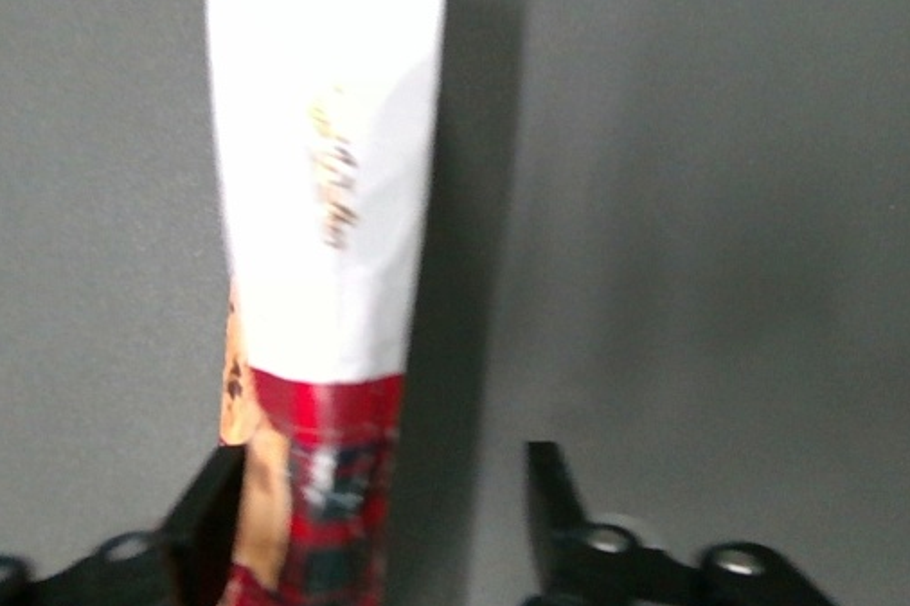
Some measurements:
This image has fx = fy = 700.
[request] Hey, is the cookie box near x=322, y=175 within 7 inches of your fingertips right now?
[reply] Yes.
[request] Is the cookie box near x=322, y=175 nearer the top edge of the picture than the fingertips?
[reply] Yes.
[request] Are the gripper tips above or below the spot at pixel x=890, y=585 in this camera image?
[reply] Above.
